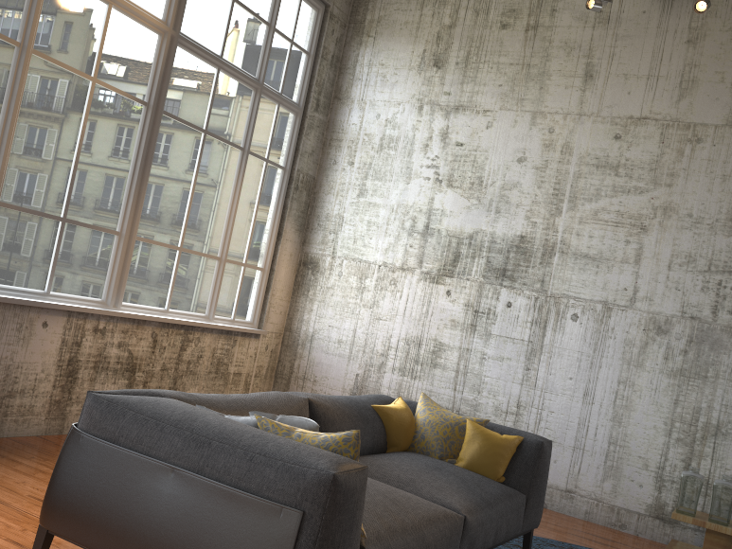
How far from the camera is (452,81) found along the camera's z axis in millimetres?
8324

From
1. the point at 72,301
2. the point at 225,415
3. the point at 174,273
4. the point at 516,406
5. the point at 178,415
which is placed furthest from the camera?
the point at 516,406

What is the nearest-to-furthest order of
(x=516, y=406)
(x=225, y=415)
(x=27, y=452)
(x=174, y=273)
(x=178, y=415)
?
(x=178, y=415)
(x=225, y=415)
(x=27, y=452)
(x=174, y=273)
(x=516, y=406)

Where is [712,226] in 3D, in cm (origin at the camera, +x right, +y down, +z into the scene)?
(288, -40, 714)

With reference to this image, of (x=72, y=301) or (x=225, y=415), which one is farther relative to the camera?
(x=72, y=301)

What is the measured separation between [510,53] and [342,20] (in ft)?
6.10

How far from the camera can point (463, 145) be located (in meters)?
8.18

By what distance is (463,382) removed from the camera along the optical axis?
7876mm

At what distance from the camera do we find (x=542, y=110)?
25.9ft

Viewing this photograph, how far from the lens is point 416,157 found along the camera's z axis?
8.38 m

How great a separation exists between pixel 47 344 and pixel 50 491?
2815 mm

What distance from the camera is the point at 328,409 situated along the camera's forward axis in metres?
4.63

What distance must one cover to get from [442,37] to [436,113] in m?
0.77

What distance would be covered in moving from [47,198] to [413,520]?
3607 millimetres

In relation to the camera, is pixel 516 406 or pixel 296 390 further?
pixel 296 390

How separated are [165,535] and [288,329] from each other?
5755 mm

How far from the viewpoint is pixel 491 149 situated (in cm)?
805

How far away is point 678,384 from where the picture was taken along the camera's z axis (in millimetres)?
7092

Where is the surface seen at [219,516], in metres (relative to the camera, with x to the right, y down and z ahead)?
(-0.52, 0.85, 2.93)

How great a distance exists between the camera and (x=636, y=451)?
716cm

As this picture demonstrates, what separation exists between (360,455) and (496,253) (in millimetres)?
3580

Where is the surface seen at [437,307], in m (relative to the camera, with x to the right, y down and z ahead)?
(0.69, 0.31, 8.08)
